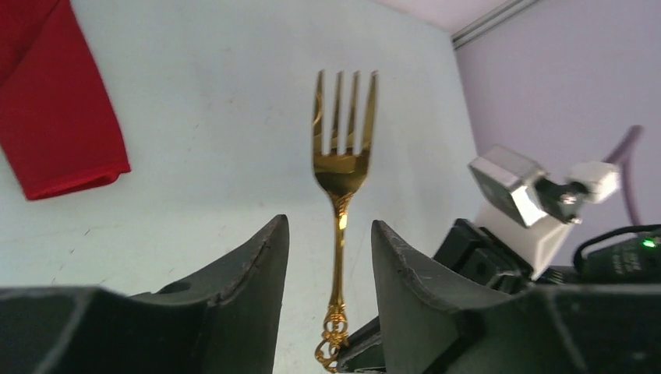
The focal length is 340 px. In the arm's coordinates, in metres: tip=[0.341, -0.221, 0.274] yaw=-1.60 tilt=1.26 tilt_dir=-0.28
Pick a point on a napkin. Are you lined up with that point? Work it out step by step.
Napkin: pixel (61, 132)
Going straight down, the gripper lands at: (180, 264)
Offset right in the image ≈ -0.120 m
Offset up in the image ≈ 0.112 m
Image right, in the arm's axes = (cos(yaw), sin(yaw)) = (cos(-1.60), sin(-1.60)) = (-0.029, -1.000)
Image up, in the arm's axes = (-sin(yaw), cos(yaw)) = (1.000, -0.029)
Move = offset right × image right + offset up × image up = -0.120 × (-0.029, -1.000) + 0.112 × (1.000, -0.029) = (0.115, 0.117) m
Goal = tip + move = (0.341, -0.221) + (0.115, 0.117) = (0.456, -0.104) m
Length of the move = √(0.115² + 0.117²) = 0.164 m
Lined up (within 0.02 m)? 0.164 ≥ 0.02, so no
